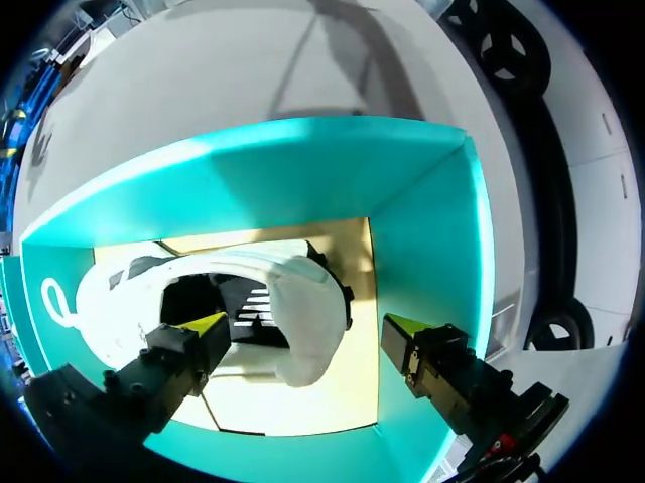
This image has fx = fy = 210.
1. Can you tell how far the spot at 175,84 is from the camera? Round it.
19 cm.
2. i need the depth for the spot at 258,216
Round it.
15 cm.
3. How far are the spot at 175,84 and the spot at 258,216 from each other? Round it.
26 cm.
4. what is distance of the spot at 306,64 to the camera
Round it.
20 cm.
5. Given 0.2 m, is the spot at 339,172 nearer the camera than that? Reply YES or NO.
YES.
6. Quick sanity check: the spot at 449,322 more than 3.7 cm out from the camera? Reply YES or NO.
YES.
